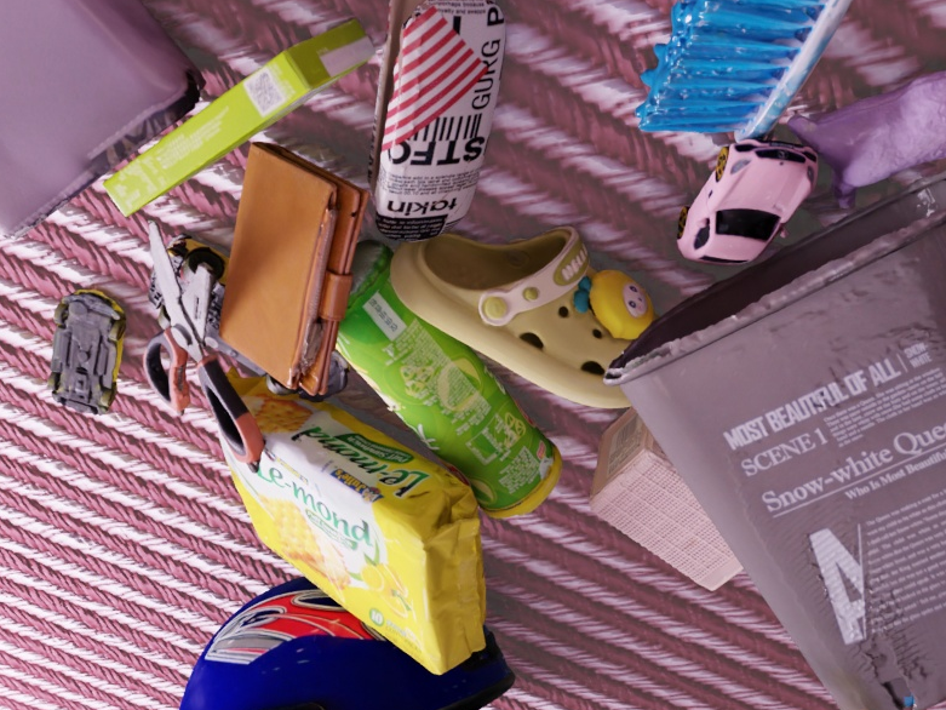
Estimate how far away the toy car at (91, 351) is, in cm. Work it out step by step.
Opposite edges: (95, 288), (79, 412)
Physical size across the view ≈ 9.2 cm
Size in pixels = √((95 − 79)² + (412 − 288)²) = 125 px
Focal length ≈ 1110 px
Depth = focal length × physical size ÷ size in pixels = 1110 × 9.2 ÷ 125 = 81.7 cm
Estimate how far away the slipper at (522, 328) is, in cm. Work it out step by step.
Opposite edges: (389, 264), (629, 403)
Physical size across the view ≈ 17.2 cm
Size in pixels = √((629 − 389)² + (403 − 264)²) = 277 px
Depth = focal length × physical size ÷ size in pixels = 1110 × 17.2 ÷ 277 = 68.9 cm
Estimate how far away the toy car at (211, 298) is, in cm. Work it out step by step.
Opposite edges: (150, 223), (340, 392)
Physical size across the view ≈ 17.6 cm
Size in pixels = √((340 − 150)² + (392 − 223)²) = 254 px
Depth = focal length × physical size ÷ size in pixels = 1110 × 17.6 ÷ 254 = 76.9 cm
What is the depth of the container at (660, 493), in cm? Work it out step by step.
Opposite edges: (607, 428), (718, 589)
Physical size across the view ≈ 13.6 cm
Size in pixels = √((718 − 607)² + (589 − 428)²) = 196 px
Depth = focal length × physical size ÷ size in pixels = 1110 × 13.6 ÷ 196 = 77.0 cm
